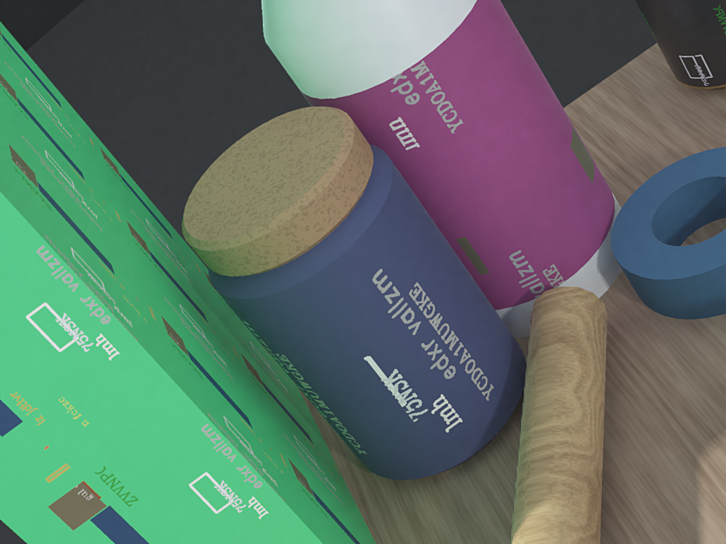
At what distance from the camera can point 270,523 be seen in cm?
35.0

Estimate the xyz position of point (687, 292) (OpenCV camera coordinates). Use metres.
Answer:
(0.102, 0.007, 0.431)

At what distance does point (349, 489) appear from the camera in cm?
47.0

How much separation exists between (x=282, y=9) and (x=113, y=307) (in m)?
0.136

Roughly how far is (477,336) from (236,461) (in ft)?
0.388

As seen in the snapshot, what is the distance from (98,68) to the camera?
2.782 metres

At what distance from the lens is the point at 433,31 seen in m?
0.409

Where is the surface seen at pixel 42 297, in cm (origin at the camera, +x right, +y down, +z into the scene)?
(-7.1, 0.6, 30.4)

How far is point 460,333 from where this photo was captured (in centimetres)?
42.6

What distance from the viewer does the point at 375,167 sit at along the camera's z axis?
41.1 centimetres

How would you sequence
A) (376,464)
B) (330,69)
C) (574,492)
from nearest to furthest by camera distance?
(574,492)
(330,69)
(376,464)

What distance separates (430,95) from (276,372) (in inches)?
5.20

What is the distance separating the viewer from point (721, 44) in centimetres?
50.0

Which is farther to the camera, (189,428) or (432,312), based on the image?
(432,312)

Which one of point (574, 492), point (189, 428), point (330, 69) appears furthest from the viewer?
point (330, 69)

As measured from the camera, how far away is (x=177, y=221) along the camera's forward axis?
209.9 centimetres

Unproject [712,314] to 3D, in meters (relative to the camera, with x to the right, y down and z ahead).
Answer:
(0.111, 0.014, 0.435)

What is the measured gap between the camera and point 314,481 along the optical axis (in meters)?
0.414

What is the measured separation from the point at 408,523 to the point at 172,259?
0.380 feet

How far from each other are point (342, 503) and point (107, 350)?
0.465 feet

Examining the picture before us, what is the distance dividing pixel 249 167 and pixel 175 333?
0.073m

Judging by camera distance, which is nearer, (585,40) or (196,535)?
(196,535)

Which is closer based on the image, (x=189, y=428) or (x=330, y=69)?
(x=189, y=428)
